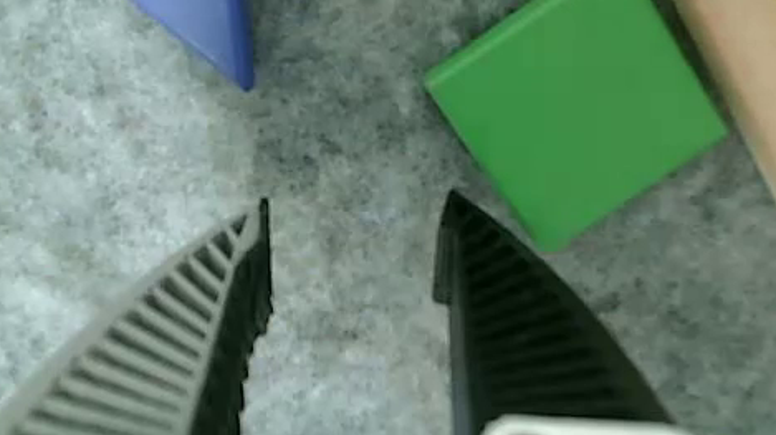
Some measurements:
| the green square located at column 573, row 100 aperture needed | 3.6 cm |
